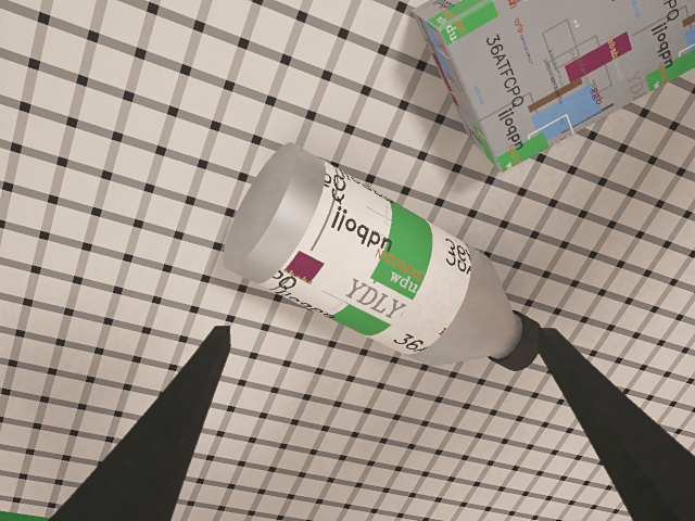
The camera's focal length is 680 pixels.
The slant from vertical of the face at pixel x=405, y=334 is 68°.
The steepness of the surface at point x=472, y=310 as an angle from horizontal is 26°.
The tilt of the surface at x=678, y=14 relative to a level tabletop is 0°.
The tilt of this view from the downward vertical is 30°.
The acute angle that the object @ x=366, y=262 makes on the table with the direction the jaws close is 34°.
